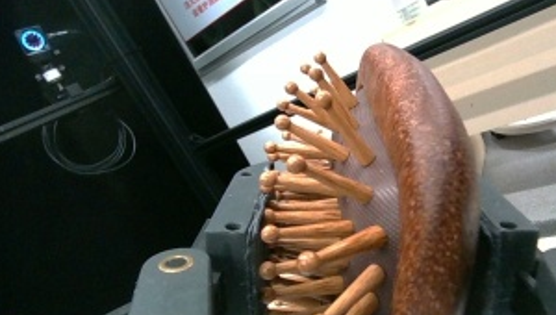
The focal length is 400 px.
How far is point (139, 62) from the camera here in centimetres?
138.9

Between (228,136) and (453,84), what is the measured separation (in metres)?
0.73

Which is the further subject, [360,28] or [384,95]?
[360,28]

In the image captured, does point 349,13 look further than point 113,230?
No

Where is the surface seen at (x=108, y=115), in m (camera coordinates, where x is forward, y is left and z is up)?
(1.417, 0.564, 0.139)

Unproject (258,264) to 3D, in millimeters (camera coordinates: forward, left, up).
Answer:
(85, 4, -23)

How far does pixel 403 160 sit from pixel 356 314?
32 mm

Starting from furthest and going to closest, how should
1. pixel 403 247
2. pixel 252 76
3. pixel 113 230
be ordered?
pixel 252 76, pixel 113 230, pixel 403 247

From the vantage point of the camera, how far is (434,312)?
6.3 cm

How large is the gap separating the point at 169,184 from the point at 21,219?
17.66 inches

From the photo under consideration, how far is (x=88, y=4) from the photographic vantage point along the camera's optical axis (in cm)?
131.6

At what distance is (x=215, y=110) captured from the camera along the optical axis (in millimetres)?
1364

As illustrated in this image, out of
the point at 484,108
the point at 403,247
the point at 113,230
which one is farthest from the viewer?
the point at 113,230

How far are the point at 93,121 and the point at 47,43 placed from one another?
0.851ft

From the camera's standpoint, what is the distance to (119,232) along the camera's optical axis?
1365 millimetres

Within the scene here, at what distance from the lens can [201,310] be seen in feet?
0.21

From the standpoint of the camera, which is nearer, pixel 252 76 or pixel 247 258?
pixel 247 258

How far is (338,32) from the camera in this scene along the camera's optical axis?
127.9 cm

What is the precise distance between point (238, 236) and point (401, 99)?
4.3 cm

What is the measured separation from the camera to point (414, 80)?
0.08 m

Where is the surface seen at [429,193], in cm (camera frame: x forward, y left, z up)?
(6.7, -2.6, -0.6)

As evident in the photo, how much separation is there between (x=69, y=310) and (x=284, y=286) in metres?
1.36

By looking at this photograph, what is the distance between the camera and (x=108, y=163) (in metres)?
1.38
